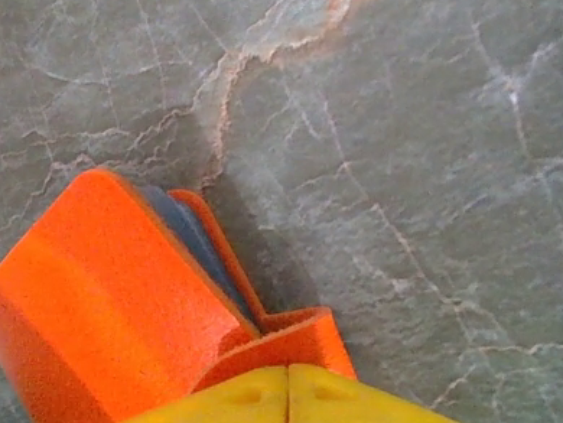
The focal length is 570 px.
Question: How far away does the point at column 560, row 81 sit from the point where this was shot? No need to be exact. Tell me briefly.
Answer: It's about 7 centimetres away.

Question: What's the straight distance from the point at column 250, row 97 over to the point at column 127, row 227? No need to be exact. Tell me briefly.
Answer: Best guess: 3 centimetres.

Question: I'd like the distance from the camera to the point at column 192, row 302. No need to be exact. Tell me briefly.
Answer: Somewhere near 10 centimetres.

Question: does the point at column 533, row 250 exceed 4 centimetres in distance from the camera
Answer: yes

Question: Is the point at column 186, row 273 out past 4 centimetres from the camera?
Answer: yes

Question: If I drew a straight line from the point at column 533, row 250 to the point at column 192, row 302, how long would it be? No need to be exact. Tell me briefly.
Answer: 5 centimetres or so.

Question: Tell me how far into the scene the point at column 195, row 290 sits, measured from the camera. No need to be exact. Tell me briefly.
Answer: About 10 centimetres from the camera.

